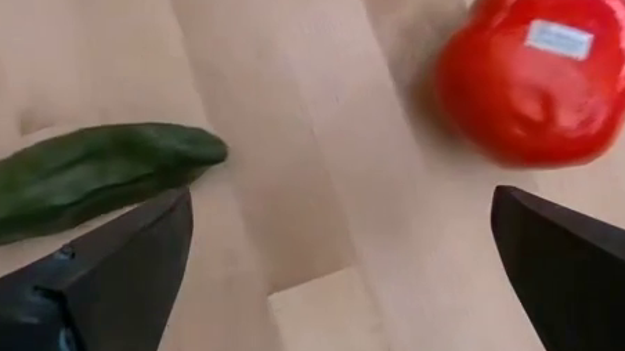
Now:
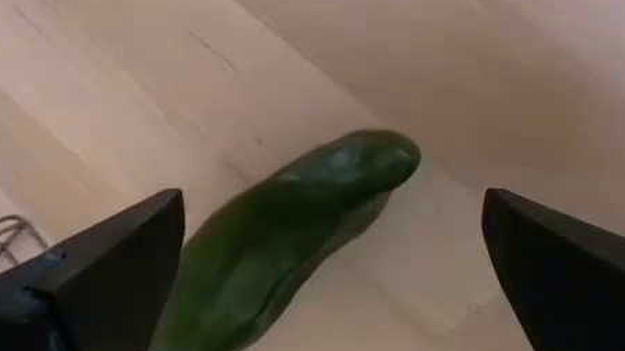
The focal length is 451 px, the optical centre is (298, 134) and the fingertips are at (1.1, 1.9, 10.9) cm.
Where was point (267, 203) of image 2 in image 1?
[127, 140]
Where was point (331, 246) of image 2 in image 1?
[153, 186]
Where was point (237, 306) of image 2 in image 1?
[60, 192]
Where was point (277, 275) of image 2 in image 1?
[101, 184]
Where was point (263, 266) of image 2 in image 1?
[93, 174]
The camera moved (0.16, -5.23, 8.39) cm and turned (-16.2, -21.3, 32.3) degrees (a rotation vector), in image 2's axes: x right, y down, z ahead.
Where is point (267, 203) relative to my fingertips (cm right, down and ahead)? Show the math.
In image 1: (127, 140)
Lens distortion: small
Without the rotation = (127, 140) rotated by (16.2, 21.3, -32.3) degrees = (287, 61)
Parallax in y = 61 - 203 = -142 px
Pixels from centre = 61 - 134 = -73 px
Depth = (focal length * move down - pixels from centre * move ahead) / parallax = (451 * (-5.23) - (-73) * 8.39) / (-142) = (-2358.73 - (-612.47)) / (-142) = -1746.26 / (-142) = 12.3 cm
Right of the camera = (x - centre x) * depth / focal length = (267 - 298) * 12.3 / 451 = -0.8 cm
Down from the camera = (y - centre y) * depth / focal length = (203 - 134) * 12.3 / 451 = 1.9 cm
From the fingertips = (right, down, depth) - fingertips = (-0.8, 1.9, 12.3) - (1.1, 1.9, 10.9) = (-1.9, 0.0, 1.4) cm
Between the fingers? maybe
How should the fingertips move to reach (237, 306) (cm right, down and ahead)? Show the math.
In image 1: (60, 192)
Lens distortion: small
Without the rotation = (60, 192) rotated by (16.2, 21.3, -32.3) degrees = (267, 130)
Parallax in y = 130 - 306 = -176 px
Pixels from centre = 130 - 134 = -4 px
Depth = (focal length * move down - pixels from centre * move ahead) / parallax = (451 * (-5.23) - (-4) * 8.39) / (-176) = (-2358.73 - (-33.56)) / (-176) = -2325.17 / (-176) = 13.2 cm
Right of the camera = (x - centre x) * depth / focal length = (237 - 298) * 13.2 / 451 = -1.8 cm
Down from the camera = (y - centre y) * depth / focal length = (306 - 134) * 13.2 / 451 = 5.0 cm
From the fingertips = (right, down, depth) - fingertips = (-1.8, 5.0, 13.2) - (1.1, 1.9, 10.9) = (-2.9, 3.1, 2.3) cm
Between the fingers? no
